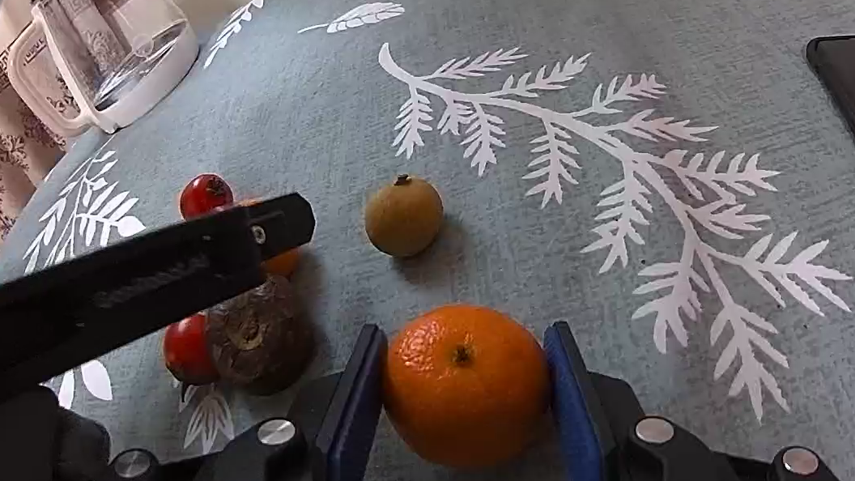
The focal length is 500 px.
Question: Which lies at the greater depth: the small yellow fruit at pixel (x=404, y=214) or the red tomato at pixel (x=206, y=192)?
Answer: The red tomato is farther.

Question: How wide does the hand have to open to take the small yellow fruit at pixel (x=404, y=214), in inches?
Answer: Roughly 1.1 inches.

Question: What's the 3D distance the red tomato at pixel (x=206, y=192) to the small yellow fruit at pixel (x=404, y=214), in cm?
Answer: I get 12.6 centimetres.

